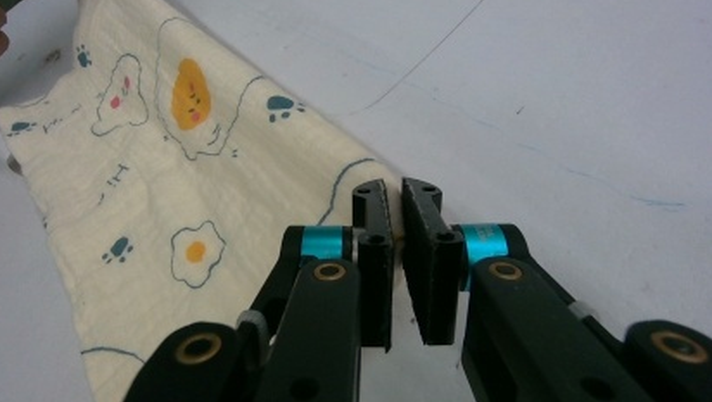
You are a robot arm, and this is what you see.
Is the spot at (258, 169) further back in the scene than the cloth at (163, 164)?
Nope
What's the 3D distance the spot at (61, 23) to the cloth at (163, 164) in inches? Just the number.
10.5
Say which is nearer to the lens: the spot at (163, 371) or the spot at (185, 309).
spot at (163, 371)
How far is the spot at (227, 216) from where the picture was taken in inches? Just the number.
6.9
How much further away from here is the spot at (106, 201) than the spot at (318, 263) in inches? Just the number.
5.2
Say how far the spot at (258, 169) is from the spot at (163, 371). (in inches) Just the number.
5.1
